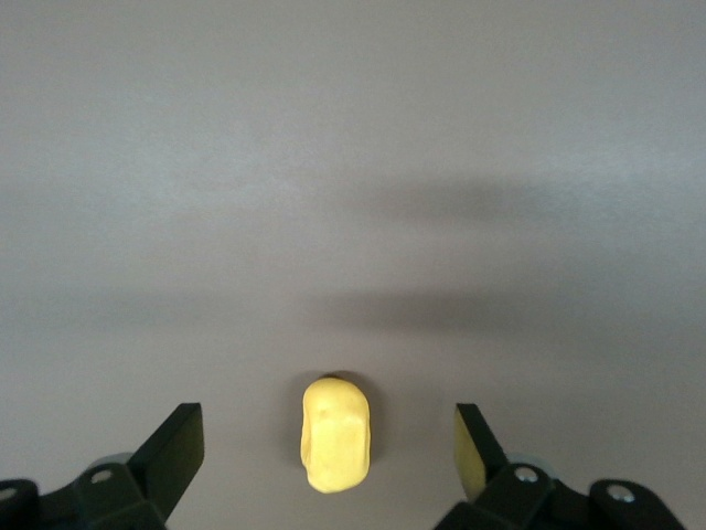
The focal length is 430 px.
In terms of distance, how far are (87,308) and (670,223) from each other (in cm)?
46.3

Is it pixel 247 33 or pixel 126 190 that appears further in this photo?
pixel 126 190

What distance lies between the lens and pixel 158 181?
0.324m

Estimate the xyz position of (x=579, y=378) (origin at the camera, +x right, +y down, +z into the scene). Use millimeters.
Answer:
(182, 88, 347)

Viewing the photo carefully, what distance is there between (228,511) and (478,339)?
0.268 meters

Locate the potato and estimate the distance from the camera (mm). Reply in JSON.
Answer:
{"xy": [337, 434], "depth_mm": 312}

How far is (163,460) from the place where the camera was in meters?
0.120

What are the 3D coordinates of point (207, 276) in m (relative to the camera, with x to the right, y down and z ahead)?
(-0.117, 0.005, 0.338)

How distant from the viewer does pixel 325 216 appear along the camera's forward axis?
0.327 metres

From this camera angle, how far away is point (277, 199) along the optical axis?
0.325m

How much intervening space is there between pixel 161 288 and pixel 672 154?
0.402 meters

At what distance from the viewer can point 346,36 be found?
0.986 ft

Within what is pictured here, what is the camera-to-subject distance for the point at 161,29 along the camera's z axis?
0.302 metres

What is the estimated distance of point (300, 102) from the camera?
0.310 m

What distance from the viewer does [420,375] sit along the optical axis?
13.76 inches

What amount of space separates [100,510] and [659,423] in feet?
1.351

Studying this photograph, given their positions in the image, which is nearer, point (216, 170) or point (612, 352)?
point (216, 170)

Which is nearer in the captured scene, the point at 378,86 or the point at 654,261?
the point at 378,86
